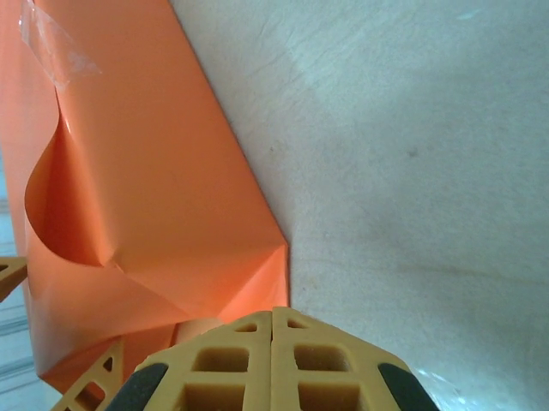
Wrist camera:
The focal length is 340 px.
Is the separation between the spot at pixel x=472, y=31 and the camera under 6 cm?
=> no
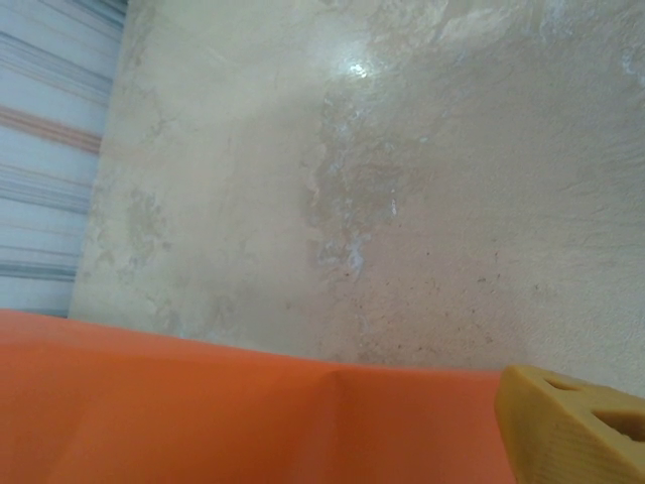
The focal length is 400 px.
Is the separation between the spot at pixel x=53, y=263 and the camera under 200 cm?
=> yes
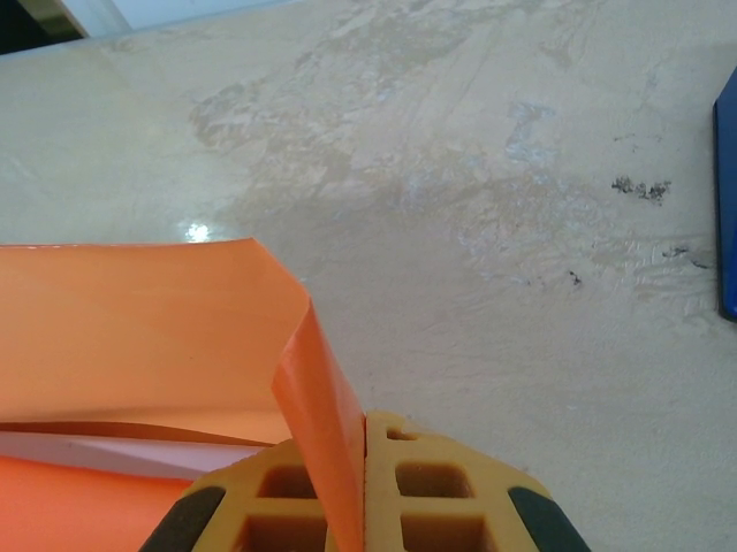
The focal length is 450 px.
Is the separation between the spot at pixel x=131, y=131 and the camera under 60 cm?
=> yes
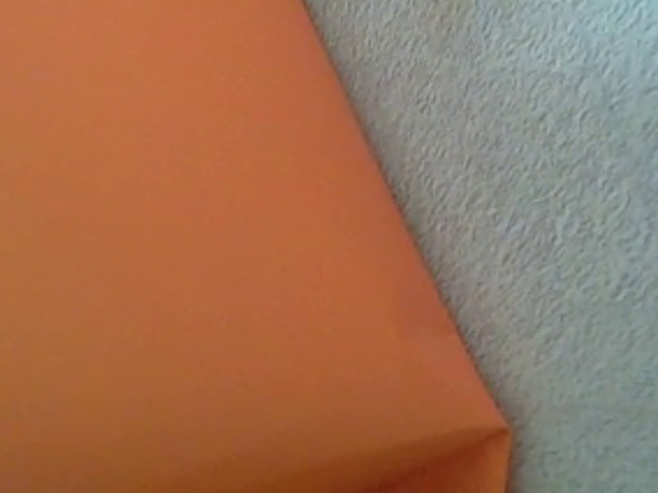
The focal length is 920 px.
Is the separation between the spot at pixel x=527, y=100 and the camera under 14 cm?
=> yes
